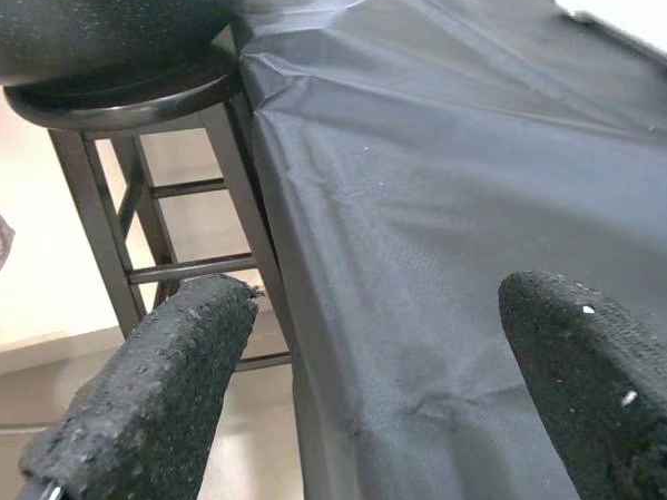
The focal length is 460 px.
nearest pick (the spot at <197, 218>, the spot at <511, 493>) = spot at <511, 493>
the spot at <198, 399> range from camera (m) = 0.075
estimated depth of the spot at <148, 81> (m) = 0.440
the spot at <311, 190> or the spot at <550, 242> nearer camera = spot at <550, 242>
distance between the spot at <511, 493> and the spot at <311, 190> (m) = 0.154
